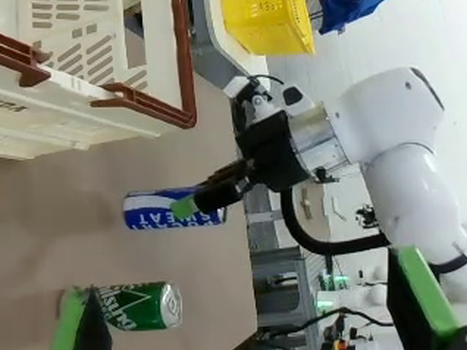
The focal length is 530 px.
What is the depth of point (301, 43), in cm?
155.1
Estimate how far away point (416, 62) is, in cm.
431.0
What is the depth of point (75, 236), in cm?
61.8
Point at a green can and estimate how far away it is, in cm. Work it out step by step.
Position in the image: (138, 306)
Opposite edges: (139, 284), (139, 330)
Apparent span = 330 - 284 = 46 px
Real span ≈ 4.9 cm
Distance = focal length * real span / apparent span = 530 * 4.9 / 46 = 56.5 cm
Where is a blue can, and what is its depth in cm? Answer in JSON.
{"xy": [146, 211], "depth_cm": 69.7}
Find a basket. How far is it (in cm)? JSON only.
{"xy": [266, 13], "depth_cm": 147.0}
